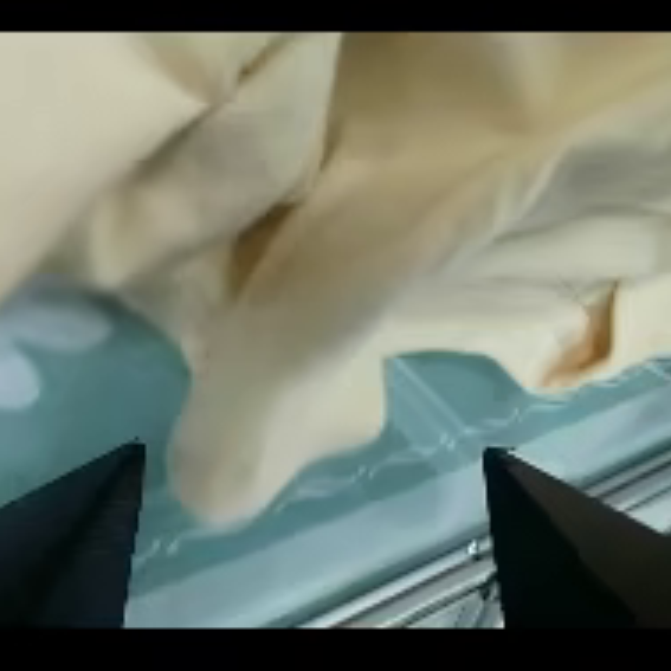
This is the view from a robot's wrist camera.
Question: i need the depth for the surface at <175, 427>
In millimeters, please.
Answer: It's roughly 209 mm from the lens.

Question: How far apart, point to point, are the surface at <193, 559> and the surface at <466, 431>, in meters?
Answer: It comes to 0.106 m.

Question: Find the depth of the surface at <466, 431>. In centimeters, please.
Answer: Estimated at 29.9 cm.

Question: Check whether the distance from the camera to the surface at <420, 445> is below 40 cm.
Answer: Yes

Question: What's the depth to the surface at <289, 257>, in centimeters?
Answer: Around 20.4 cm.

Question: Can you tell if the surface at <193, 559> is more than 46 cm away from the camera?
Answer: No

